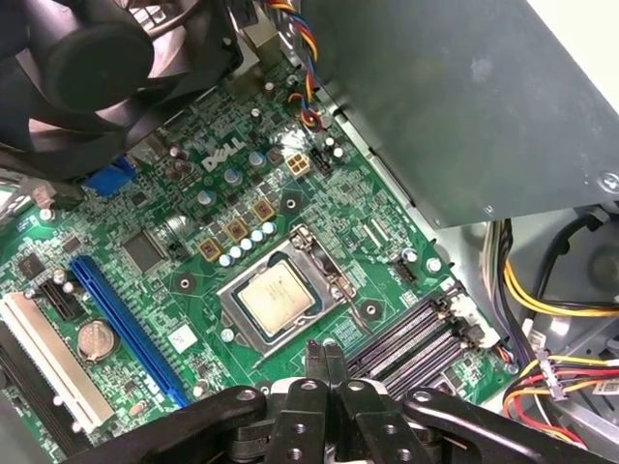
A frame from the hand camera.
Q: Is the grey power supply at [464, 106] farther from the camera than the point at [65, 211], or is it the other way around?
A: The point at [65, 211].
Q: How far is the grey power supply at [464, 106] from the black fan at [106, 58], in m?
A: About 0.114 metres.
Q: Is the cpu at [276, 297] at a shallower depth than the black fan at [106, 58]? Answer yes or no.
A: No.
